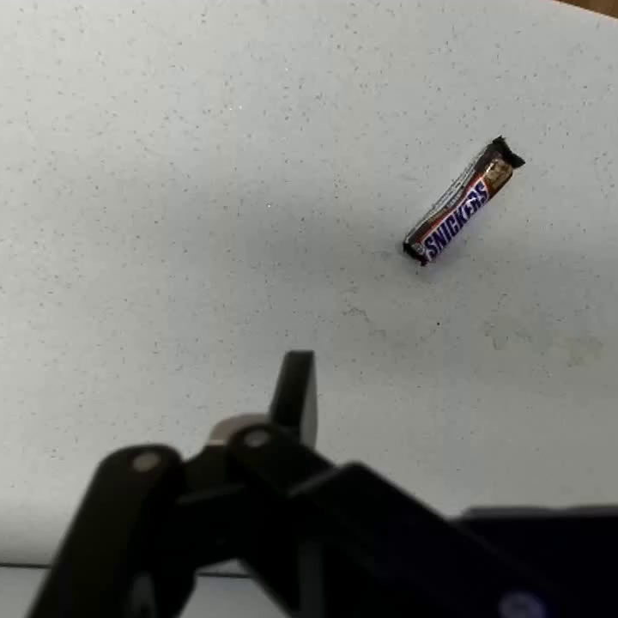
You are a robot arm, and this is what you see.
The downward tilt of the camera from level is 64 degrees.
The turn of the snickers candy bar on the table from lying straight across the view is 49 degrees.
